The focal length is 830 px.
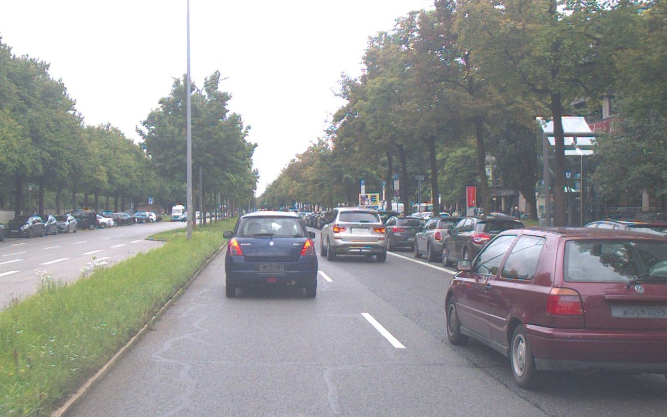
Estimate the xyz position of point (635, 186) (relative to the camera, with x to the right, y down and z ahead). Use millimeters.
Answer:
(15649, -1112, 44104)

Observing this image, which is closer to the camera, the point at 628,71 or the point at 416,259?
the point at 628,71

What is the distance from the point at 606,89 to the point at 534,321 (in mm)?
18634

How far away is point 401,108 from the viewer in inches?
1279

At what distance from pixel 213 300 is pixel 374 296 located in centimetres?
299

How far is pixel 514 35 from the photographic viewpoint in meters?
22.3

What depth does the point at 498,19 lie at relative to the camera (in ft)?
73.3

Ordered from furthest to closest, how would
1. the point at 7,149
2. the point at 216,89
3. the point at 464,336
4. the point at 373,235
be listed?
the point at 216,89 > the point at 7,149 > the point at 373,235 > the point at 464,336

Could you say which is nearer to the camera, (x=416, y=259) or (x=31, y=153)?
(x=416, y=259)

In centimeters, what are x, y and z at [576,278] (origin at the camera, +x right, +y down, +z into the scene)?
(194, 53, 675)

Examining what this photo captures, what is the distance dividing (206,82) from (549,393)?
1854 inches

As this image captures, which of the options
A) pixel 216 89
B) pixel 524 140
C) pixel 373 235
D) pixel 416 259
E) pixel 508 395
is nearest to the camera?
pixel 508 395

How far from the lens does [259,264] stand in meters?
14.0

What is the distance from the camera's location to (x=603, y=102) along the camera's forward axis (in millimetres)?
26201

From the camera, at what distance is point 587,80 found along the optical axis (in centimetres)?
2406

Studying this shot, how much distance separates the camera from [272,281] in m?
13.9

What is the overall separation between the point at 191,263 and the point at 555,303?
43.3 feet

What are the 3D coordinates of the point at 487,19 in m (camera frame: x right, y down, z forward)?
(4.07, -4.79, 22.34)

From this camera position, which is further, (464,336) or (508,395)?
(464,336)

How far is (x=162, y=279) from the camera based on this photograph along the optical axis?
1381 cm

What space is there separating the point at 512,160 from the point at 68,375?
72543 mm

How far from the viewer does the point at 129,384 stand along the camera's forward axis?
23.6 feet

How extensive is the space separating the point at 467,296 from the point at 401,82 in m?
28.7
